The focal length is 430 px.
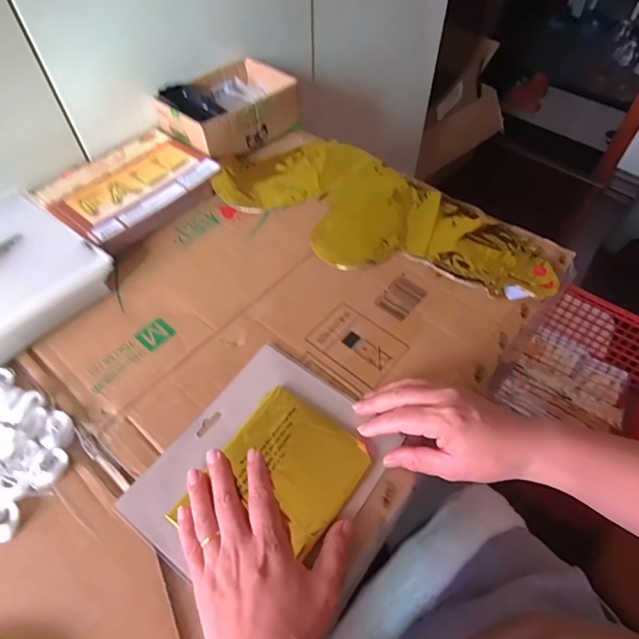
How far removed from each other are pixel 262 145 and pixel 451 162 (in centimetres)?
139.2

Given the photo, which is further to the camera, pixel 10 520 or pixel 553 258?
pixel 553 258

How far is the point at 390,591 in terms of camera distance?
519 mm

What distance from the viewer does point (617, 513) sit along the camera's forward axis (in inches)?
13.70

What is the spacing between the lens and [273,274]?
513 mm

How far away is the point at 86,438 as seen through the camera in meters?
0.394

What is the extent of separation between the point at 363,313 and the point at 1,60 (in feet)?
2.043

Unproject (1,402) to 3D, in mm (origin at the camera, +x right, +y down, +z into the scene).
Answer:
(-297, 77, 404)

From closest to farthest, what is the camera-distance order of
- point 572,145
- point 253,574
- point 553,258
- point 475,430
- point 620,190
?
1. point 253,574
2. point 475,430
3. point 553,258
4. point 620,190
5. point 572,145

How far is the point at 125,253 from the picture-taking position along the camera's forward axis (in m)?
0.528

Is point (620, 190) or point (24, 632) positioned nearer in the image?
point (24, 632)

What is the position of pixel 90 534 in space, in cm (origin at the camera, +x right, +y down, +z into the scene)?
(-18.5, 17.4, 35.0)

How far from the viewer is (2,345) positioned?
45.1cm

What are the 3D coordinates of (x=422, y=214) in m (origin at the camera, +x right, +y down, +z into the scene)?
(0.137, -0.140, 0.578)

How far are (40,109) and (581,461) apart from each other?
79.6cm

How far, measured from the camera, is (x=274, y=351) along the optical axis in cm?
43.9

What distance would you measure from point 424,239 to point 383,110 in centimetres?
95.6

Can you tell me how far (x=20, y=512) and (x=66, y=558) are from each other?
56mm

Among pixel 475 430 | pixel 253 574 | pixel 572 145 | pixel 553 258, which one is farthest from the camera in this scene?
pixel 572 145

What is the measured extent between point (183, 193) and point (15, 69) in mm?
319

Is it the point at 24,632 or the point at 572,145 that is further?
the point at 572,145

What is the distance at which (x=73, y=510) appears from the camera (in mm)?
360

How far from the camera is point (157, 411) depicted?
1.341ft
